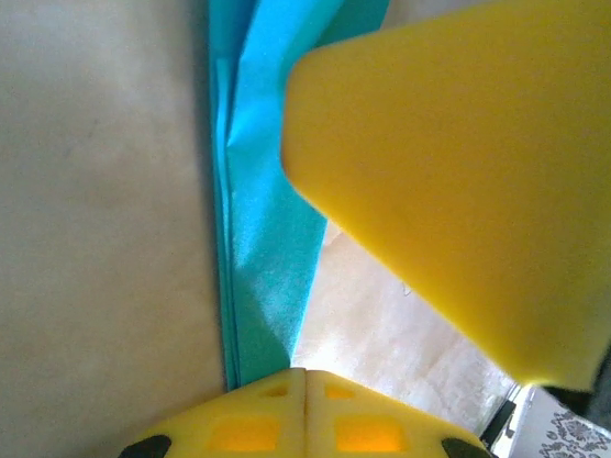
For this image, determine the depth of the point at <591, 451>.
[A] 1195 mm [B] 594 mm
[B] 594 mm
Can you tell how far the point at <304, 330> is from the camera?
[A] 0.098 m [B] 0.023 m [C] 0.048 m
[A] 0.098 m
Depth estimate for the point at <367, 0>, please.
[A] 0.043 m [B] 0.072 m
[B] 0.072 m
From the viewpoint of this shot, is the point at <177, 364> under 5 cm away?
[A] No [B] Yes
[A] No
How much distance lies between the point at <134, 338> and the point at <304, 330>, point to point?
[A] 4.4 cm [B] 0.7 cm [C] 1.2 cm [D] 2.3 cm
[A] 4.4 cm
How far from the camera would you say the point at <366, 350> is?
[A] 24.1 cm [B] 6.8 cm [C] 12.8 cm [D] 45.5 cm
[C] 12.8 cm
